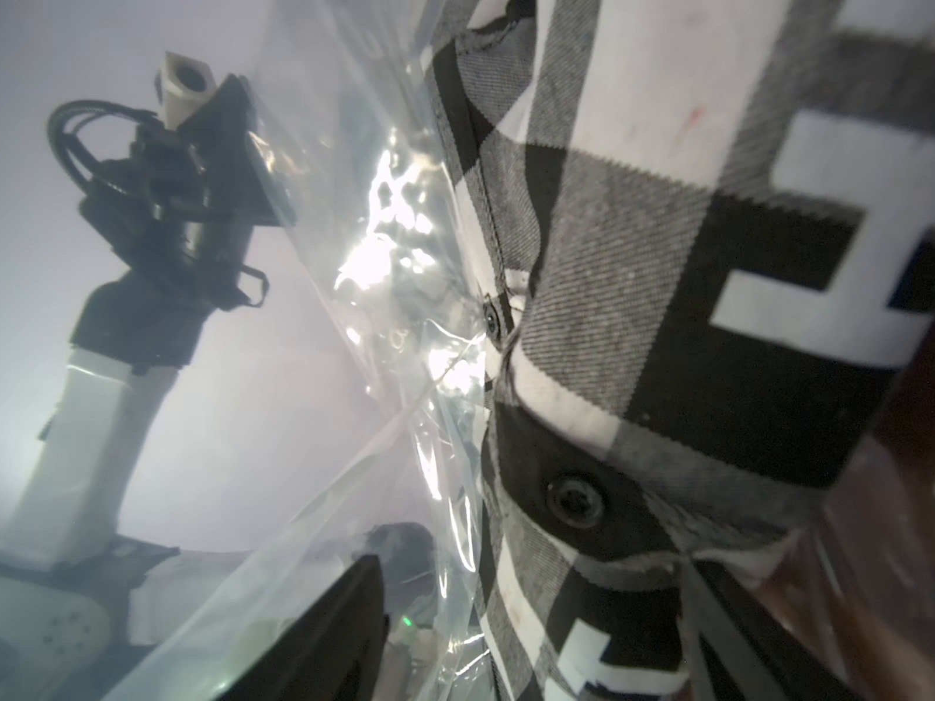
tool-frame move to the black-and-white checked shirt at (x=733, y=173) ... right 0.030 m, up 0.083 m and forward 0.003 m
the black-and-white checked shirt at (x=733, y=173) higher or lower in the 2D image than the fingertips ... higher
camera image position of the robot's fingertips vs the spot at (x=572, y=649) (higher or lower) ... higher
